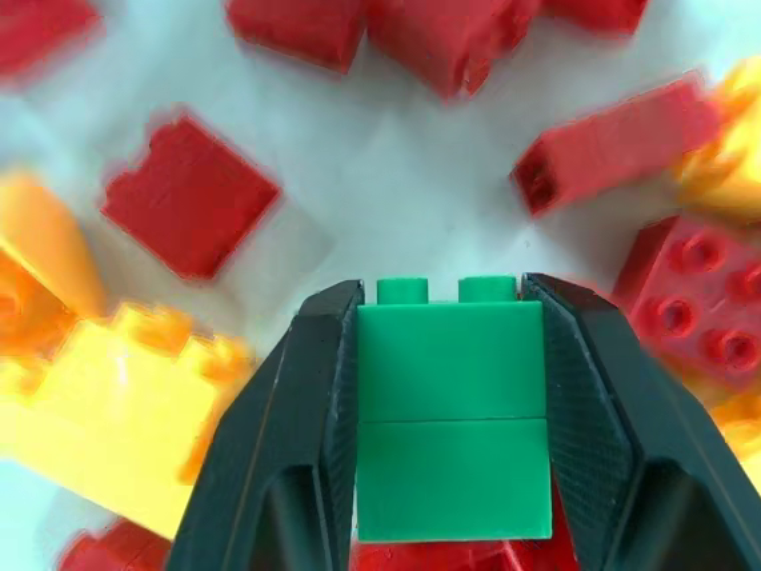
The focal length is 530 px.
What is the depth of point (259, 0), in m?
0.13
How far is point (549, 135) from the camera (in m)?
0.11
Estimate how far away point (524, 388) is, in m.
0.09
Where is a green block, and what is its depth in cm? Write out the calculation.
Location: (436, 480)
Endpoints: (452, 422), (455, 540)
Size in pixels = √((455 − 452)² + (540 − 422)²) = 118 px
Real size ≈ 1.9 cm
Distance from the camera = focal length × real size / size in pixels = 530 × 1.9 / 118 = 8.5 cm
